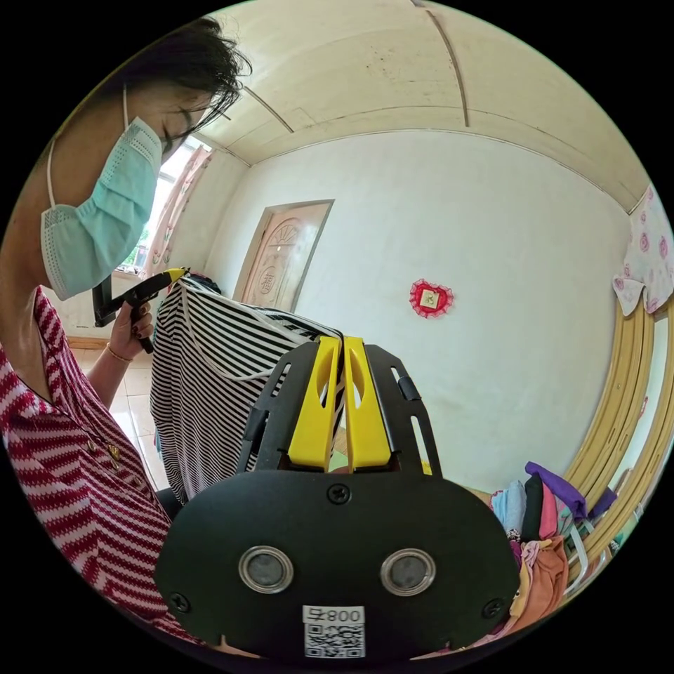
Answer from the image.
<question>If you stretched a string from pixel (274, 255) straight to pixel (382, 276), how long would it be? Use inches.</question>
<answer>The distance is about 73.4 inches.</answer>
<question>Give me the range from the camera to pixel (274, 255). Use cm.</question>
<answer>Close to 278.4 centimetres.</answer>
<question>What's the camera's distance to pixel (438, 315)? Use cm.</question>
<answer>About 157.6 centimetres.</answer>
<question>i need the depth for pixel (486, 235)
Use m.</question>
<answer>It's about 1.327 metres away.</answer>
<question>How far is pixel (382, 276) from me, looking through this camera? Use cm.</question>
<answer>It's 184.1 centimetres away.</answer>
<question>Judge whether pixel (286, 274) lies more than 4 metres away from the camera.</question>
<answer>No.</answer>
